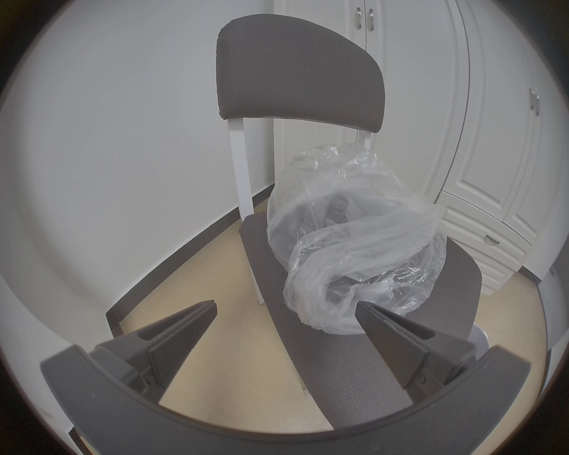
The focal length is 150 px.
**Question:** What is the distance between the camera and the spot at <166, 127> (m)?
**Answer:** 0.436 m.

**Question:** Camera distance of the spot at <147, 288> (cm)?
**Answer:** 54.1 cm.

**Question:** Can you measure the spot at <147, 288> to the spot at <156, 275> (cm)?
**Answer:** 7.8 cm.

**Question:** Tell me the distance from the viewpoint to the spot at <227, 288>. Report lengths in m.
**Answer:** 0.625 m.

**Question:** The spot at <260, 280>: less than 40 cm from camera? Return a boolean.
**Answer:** True

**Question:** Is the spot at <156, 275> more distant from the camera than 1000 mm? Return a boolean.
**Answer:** False

